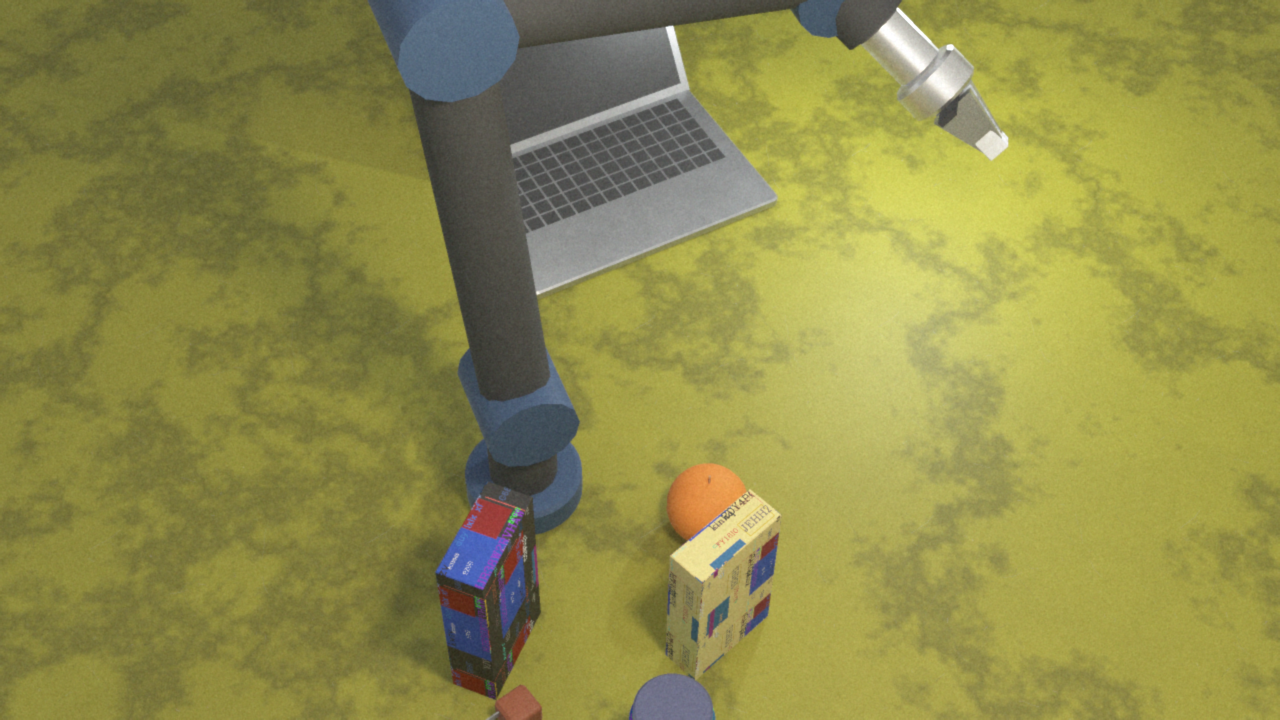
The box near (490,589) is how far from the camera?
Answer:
About 1.33 meters.
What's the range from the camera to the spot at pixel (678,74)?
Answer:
About 1.93 meters.
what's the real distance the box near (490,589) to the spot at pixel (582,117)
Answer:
My estimate is 0.73 meters.
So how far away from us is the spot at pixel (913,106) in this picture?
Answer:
Depth: 1.45 meters.
